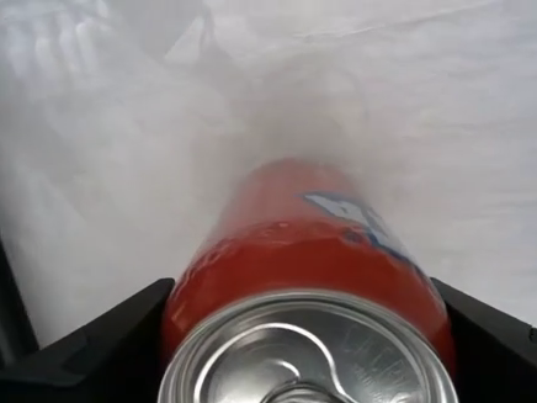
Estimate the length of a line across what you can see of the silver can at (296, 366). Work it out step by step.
Physical size: about 4.7 cm
Edge pixels: (169, 366), (442, 366)
Apparent size = 442 - 169 = 273 px
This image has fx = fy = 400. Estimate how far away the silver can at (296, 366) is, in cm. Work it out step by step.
Distance from the camera = focal length * physical size / apparent size = 400 * 4.7 / 273 = 6.9 cm
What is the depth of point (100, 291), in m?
0.219
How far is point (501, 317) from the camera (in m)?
0.080
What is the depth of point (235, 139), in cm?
18.2
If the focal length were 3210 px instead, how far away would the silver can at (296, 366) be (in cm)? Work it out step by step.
Distance from the camera = focal length * physical size / apparent size = 3210 * 4.7 / 273 = 55.3 cm
